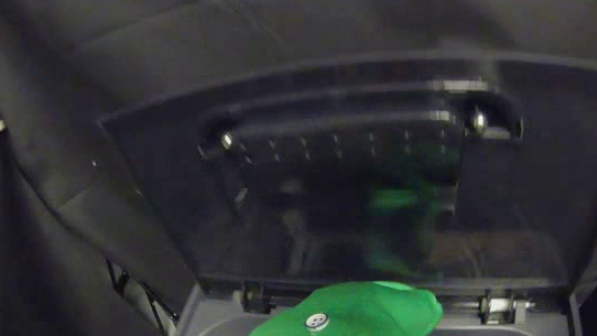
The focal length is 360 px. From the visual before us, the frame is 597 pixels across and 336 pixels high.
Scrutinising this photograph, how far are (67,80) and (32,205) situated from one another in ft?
1.188

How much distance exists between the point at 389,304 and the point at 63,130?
2.719 ft

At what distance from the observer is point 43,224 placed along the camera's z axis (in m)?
0.735

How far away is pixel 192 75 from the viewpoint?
0.604 metres

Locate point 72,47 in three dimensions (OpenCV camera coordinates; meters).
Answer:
(-0.452, -0.299, 0.589)

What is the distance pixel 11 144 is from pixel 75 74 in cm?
28.1

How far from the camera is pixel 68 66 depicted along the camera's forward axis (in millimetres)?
616

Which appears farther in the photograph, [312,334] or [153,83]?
[153,83]

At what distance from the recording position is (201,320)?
307 mm

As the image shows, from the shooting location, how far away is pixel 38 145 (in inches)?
28.28

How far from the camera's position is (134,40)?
22.58 inches

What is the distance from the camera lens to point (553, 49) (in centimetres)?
46.4

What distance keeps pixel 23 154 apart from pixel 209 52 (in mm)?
562

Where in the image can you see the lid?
(369,175)

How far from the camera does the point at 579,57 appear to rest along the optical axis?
17.96 inches

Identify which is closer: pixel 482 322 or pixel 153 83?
pixel 482 322

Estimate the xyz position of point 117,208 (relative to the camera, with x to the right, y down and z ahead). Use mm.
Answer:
(-455, 102, 822)
